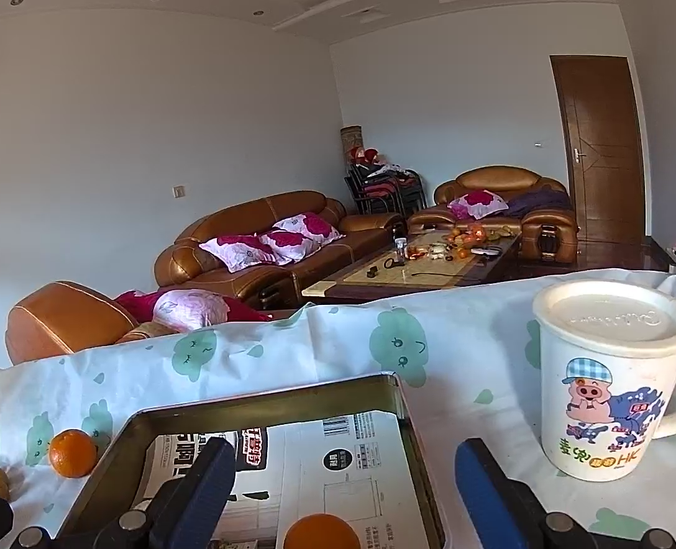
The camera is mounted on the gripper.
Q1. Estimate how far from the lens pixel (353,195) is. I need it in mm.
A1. 4475 millimeters

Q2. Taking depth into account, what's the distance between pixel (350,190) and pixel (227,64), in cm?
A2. 210.1 centimeters

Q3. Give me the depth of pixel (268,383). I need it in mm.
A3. 283 millimeters

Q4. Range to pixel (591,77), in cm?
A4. 306.4 centimeters

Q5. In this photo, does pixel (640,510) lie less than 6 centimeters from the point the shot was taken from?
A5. no

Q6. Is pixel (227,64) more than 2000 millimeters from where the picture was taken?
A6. yes

